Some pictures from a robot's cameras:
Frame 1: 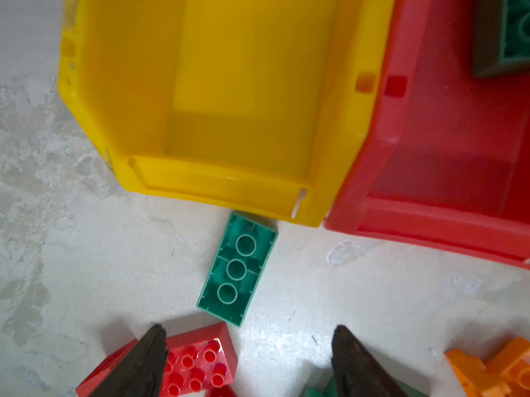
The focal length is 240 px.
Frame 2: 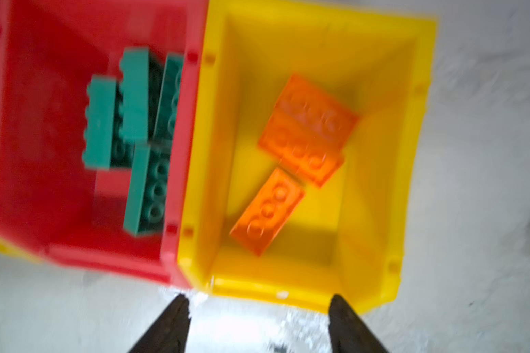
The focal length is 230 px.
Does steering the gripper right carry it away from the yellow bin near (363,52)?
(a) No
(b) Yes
a
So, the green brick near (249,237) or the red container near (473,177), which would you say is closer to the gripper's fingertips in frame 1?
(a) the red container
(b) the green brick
b
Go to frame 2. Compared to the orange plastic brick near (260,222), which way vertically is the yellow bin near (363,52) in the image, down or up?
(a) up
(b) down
a
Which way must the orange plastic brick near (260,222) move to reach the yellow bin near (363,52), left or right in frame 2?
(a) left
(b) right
b
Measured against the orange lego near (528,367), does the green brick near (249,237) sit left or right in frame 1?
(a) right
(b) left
b
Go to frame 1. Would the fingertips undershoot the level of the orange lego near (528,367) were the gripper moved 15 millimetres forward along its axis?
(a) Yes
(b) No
a
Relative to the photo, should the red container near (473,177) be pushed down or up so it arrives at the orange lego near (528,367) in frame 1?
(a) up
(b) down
b
